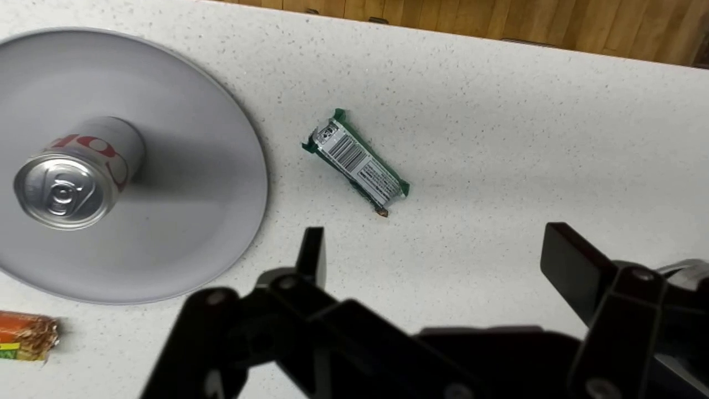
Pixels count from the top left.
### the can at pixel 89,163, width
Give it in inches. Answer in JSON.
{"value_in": 2.3}

